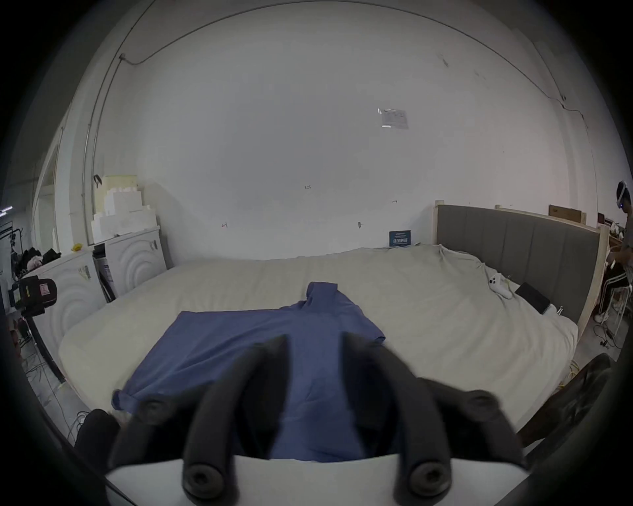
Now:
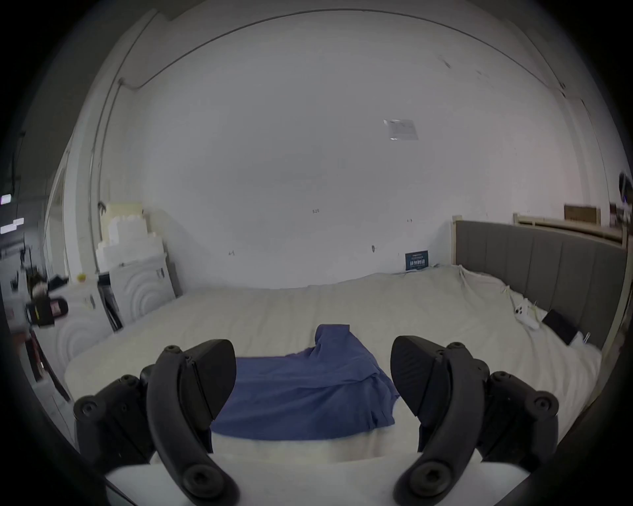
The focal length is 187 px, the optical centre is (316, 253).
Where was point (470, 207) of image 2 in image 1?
[453, 194]
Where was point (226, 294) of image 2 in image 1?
[219, 263]
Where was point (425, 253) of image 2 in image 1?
[408, 232]
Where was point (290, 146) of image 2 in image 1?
[287, 126]
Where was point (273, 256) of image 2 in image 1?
[265, 228]
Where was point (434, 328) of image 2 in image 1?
[413, 290]
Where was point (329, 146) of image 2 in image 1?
[323, 128]
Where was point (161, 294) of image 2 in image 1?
[153, 265]
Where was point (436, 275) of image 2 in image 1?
[417, 251]
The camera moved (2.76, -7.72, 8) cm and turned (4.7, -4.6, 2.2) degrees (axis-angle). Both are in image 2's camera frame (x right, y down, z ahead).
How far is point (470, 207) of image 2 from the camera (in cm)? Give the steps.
In image 1: (453, 194)
Lens distortion: too large to triangulate
Depth by eye ≈ 108.2 cm
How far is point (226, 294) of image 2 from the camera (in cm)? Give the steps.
In image 1: (219, 263)
Lens distortion: too large to triangulate
Depth by eye ≈ 115.8 cm
